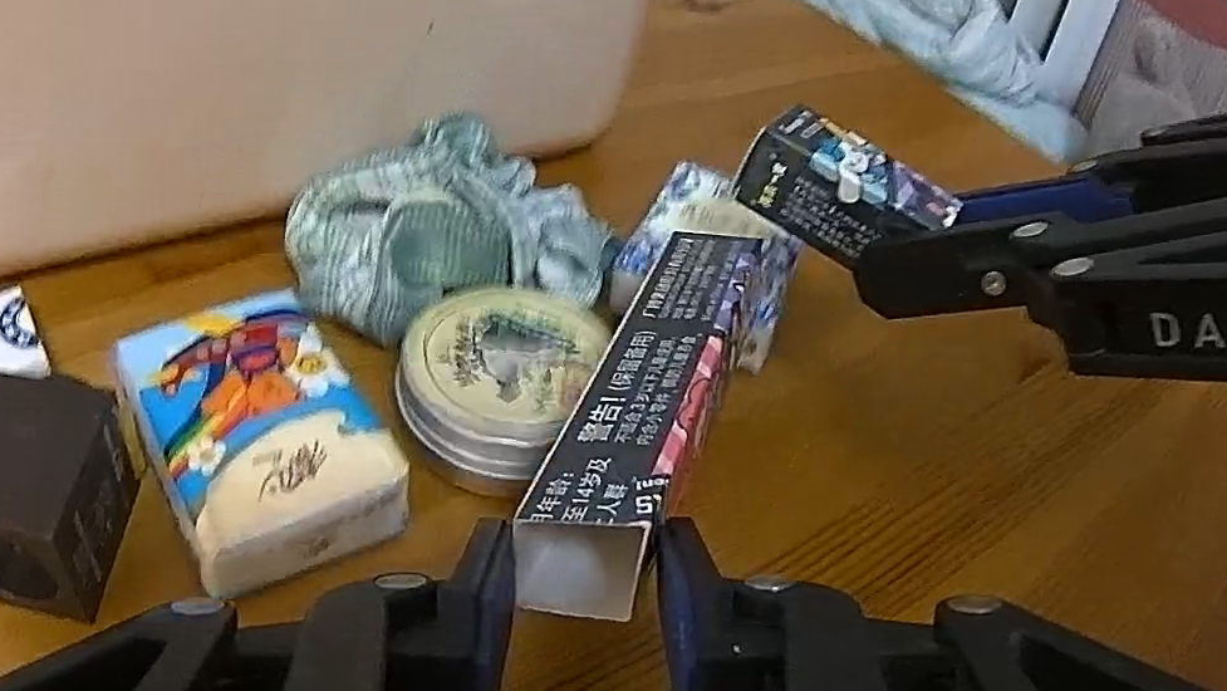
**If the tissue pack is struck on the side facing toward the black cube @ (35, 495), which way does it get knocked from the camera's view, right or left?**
right

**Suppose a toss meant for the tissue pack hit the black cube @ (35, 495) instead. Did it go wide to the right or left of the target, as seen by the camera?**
left

